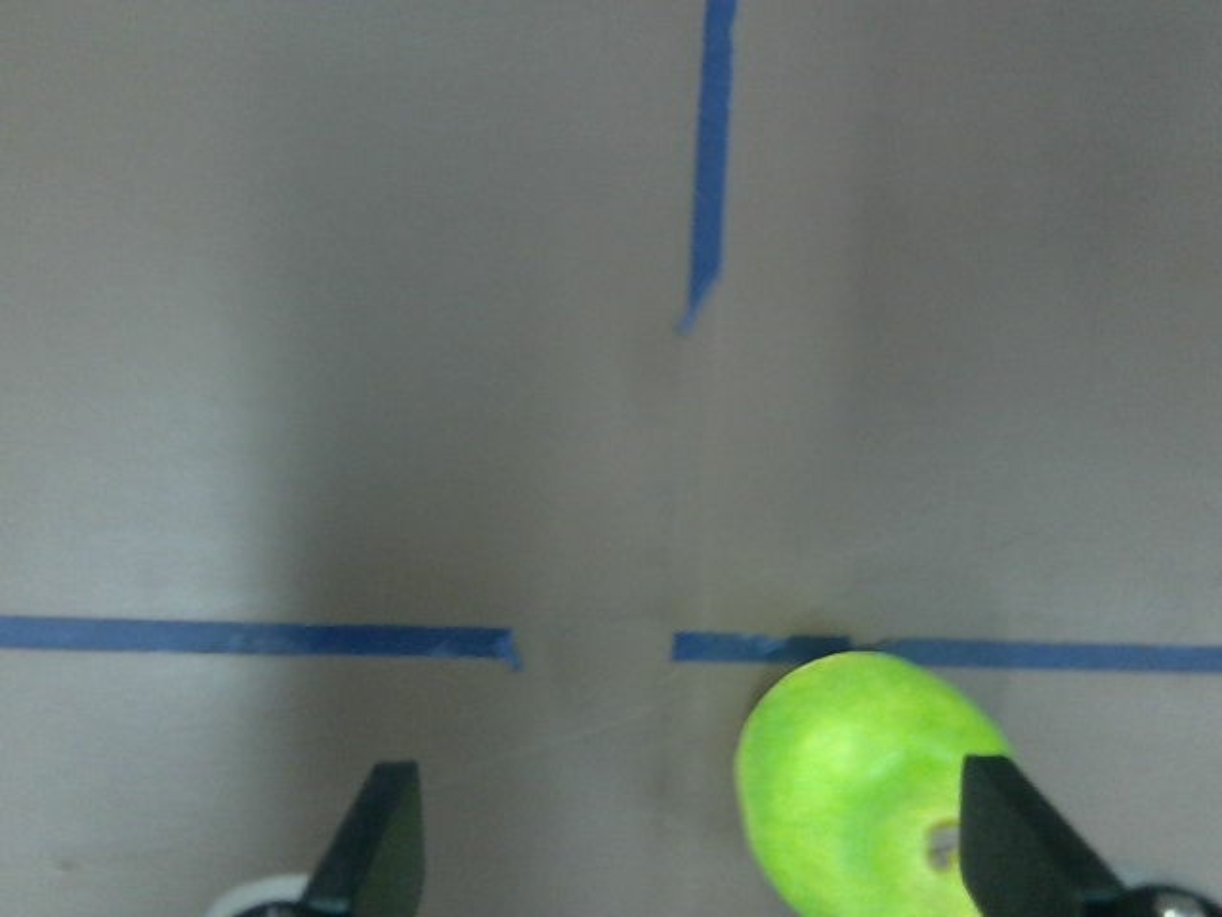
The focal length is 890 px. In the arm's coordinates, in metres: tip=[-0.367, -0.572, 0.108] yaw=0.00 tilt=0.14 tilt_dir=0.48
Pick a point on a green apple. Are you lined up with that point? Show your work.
Green apple: at (854, 746)
Spot straight below the gripper: (610, 626)
Offset right in the picture ~ 0.059 m
Offset up in the picture ~ -0.023 m
Picture right, in the arm's axes = (cos(yaw), sin(yaw)) = (cos(0.00), sin(0.00)) = (1.000, 0.000)
Picture up, in the arm's axes = (-sin(yaw), cos(yaw)) = (0.000, 1.000)
Move = offset right * picture right + offset up * picture up = 0.059 * (1.000, 0.000) + (-0.023) * (0.000, 1.000) = (0.059, -0.023) m
Target = tip + move = (-0.367, -0.572) + (0.059, -0.023) = (-0.308, -0.595) m
Distance to move = sqrt(0.059**2 + (-0.023)**2) = 0.063 m
Lined up (within 0.02 m)? 0.063 >= 0.02, so no
